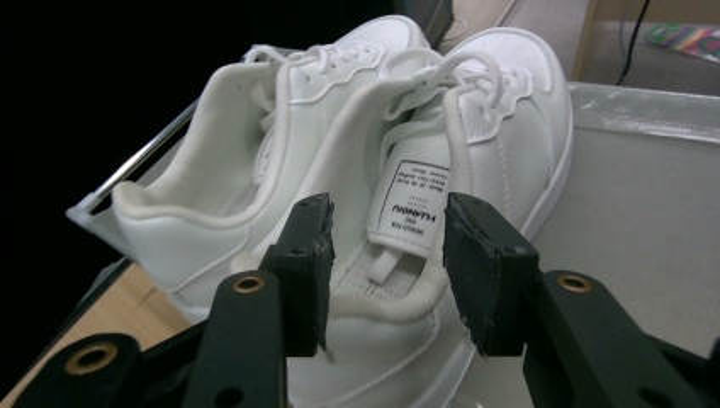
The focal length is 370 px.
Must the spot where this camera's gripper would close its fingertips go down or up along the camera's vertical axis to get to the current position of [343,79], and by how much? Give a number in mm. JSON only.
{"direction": "up", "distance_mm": 78}

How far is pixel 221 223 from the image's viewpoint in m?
0.16

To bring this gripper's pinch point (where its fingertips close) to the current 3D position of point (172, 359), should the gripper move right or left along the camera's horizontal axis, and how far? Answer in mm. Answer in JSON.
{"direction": "left", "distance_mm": 41}

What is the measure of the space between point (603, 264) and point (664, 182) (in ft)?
0.22

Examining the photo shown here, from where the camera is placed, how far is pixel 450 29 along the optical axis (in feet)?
6.13

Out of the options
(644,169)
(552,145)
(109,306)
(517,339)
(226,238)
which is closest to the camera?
(517,339)

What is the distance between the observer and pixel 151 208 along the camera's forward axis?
150mm

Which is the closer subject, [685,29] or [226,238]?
[226,238]

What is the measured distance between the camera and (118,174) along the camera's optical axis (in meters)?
0.36

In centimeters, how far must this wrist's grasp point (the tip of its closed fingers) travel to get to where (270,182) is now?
8.4

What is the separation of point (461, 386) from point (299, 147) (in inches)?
5.44

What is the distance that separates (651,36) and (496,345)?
1.96m

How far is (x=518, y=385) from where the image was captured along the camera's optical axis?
0.558 ft

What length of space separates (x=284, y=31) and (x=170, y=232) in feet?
4.21

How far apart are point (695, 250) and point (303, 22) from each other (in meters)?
1.28

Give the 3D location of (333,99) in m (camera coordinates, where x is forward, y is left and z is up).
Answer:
(0.197, 0.014, 0.055)

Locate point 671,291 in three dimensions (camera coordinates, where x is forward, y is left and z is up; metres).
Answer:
(0.178, -0.152, -0.043)

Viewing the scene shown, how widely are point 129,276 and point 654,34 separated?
196.8 centimetres

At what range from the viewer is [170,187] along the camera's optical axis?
0.656ft

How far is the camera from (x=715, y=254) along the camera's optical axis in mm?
183

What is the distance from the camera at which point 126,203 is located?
6.14 inches

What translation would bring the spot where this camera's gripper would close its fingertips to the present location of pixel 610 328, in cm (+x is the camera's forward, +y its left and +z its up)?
(-5.5, -3.1, -1.3)

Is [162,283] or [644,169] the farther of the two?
[644,169]

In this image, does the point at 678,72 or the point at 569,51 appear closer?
the point at 678,72

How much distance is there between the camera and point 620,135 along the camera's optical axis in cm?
23.9

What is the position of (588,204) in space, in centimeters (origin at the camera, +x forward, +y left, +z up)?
(21.6, -13.5, -0.1)

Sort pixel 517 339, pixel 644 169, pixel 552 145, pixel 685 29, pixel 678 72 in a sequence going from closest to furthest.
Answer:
pixel 517 339, pixel 552 145, pixel 644 169, pixel 678 72, pixel 685 29
